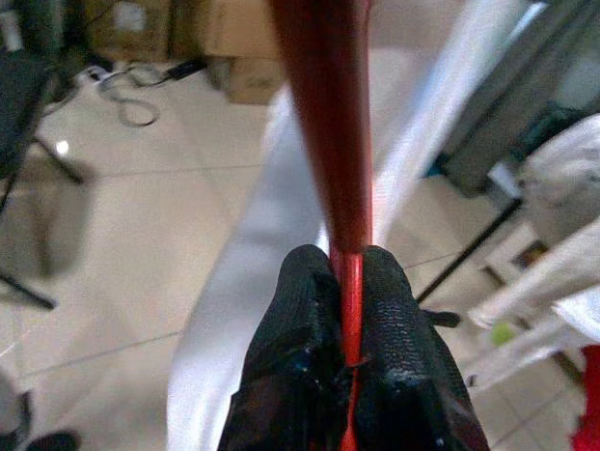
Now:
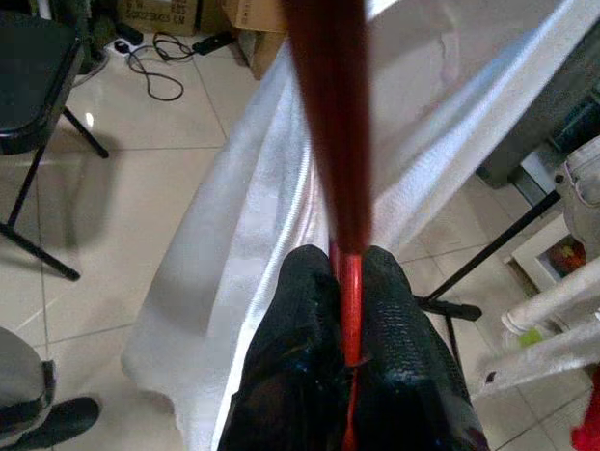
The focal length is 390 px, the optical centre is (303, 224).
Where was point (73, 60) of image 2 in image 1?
[43, 89]
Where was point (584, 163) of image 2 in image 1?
[542, 167]
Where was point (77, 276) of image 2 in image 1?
[54, 305]
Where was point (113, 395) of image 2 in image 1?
[95, 425]
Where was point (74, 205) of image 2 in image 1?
[49, 233]
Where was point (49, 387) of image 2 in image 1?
[26, 420]
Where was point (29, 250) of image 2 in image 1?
[2, 280]
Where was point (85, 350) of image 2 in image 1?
[64, 380]
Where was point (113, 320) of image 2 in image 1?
[93, 347]
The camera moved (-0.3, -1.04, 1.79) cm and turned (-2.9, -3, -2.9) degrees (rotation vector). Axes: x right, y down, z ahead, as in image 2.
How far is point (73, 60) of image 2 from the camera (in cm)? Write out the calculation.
Match in image 1: (43, 89)
Lens distortion: small
Corrected for the turn = (43, 89) rotated by (2.9, 3, 2.9) degrees = (74, 59)
Parallax in x = 74 - 73 = 1 px, too small to triangulate
Depth ≈ 81.5 cm
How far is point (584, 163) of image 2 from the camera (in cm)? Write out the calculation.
Match in image 1: (542, 167)
Lens distortion: small
Corrected for the turn = (542, 167) rotated by (2.9, 3, 2.9) degrees = (576, 158)
Parallax in x = 576 - 584 = -8 px, too small to triangulate
Depth ≈ 62.5 cm
